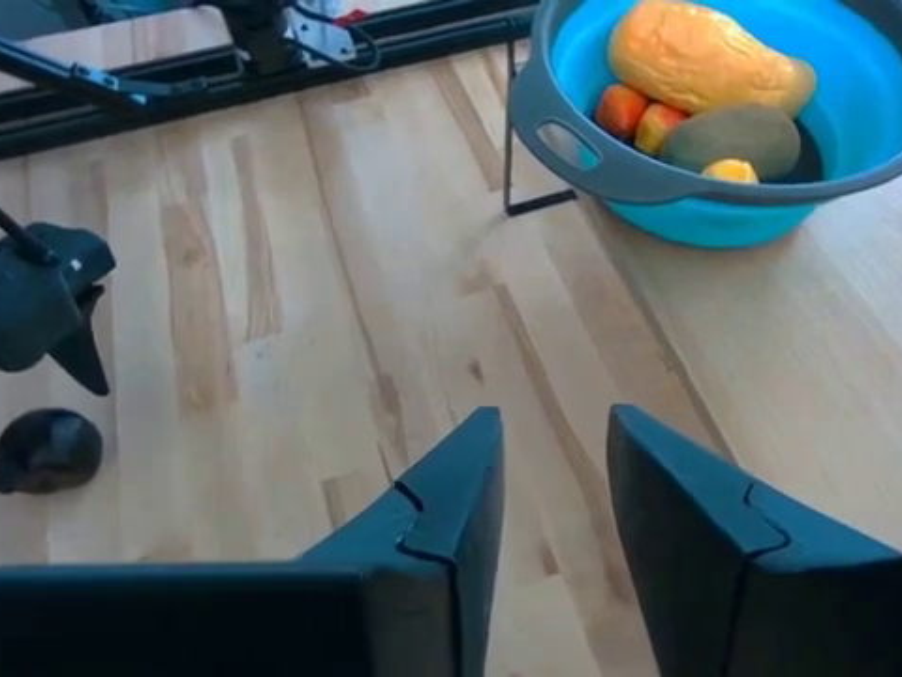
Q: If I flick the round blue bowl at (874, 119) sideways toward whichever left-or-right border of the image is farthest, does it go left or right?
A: left
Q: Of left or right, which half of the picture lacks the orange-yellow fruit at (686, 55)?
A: left
